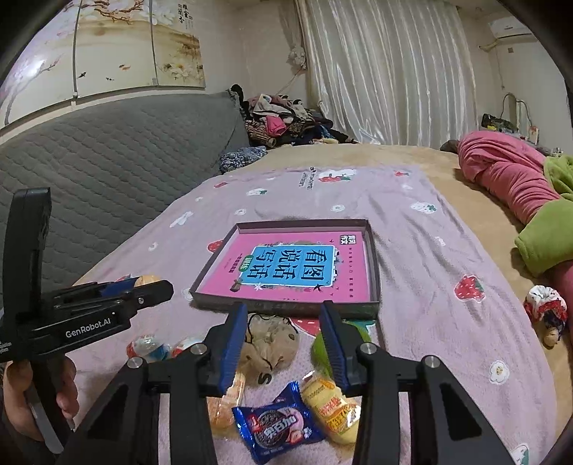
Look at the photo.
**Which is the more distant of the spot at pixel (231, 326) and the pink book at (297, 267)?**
the pink book at (297, 267)

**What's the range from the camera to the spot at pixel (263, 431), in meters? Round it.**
0.15 m

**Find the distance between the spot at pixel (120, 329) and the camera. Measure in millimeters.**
103 mm

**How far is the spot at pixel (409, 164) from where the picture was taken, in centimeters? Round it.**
88 cm

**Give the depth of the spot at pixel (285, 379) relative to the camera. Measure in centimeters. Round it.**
22 cm

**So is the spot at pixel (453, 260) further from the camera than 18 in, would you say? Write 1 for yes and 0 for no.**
0

